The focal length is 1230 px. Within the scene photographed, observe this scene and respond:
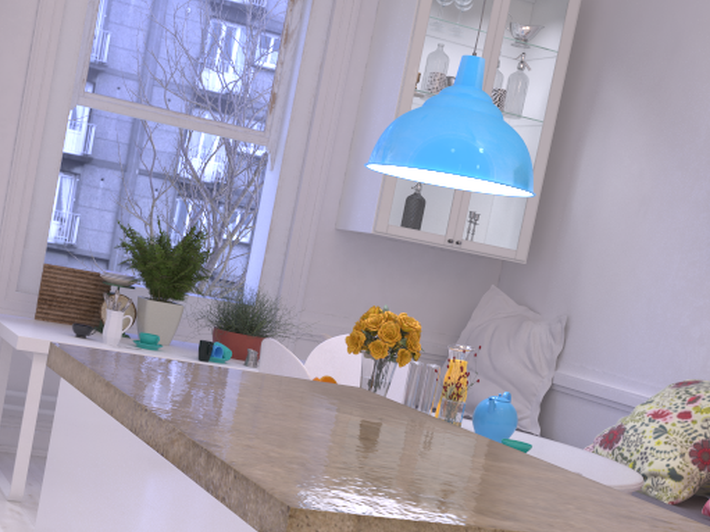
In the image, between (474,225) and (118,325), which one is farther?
(474,225)

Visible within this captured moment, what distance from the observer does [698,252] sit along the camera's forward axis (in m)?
5.07

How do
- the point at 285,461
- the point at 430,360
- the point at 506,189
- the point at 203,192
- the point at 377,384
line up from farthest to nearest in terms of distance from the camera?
1. the point at 203,192
2. the point at 430,360
3. the point at 506,189
4. the point at 377,384
5. the point at 285,461

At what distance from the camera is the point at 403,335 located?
3.90 meters

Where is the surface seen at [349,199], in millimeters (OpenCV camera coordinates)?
(-29, -308, 5804)

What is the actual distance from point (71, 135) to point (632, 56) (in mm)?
4358

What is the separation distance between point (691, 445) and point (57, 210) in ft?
18.0

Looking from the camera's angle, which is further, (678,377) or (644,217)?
(644,217)

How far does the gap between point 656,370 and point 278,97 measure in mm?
2119

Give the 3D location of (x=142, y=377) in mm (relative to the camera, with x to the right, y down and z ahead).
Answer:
(-347, 181, 1989)

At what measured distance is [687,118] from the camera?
5.28 meters

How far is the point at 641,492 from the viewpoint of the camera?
4358mm

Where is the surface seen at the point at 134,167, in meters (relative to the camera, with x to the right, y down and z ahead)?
(-1.59, -0.71, 8.85)

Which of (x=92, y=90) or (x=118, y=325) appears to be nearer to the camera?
(x=118, y=325)

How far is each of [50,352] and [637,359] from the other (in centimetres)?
351

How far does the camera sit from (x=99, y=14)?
18.0ft

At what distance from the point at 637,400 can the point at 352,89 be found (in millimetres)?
1938

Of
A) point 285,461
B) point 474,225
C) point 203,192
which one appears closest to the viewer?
point 285,461

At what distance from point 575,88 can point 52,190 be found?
250cm

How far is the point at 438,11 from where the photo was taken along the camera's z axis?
5.58m

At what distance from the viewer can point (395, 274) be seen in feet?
19.9

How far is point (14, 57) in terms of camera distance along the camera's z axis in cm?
518

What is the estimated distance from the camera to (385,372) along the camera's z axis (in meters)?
3.90
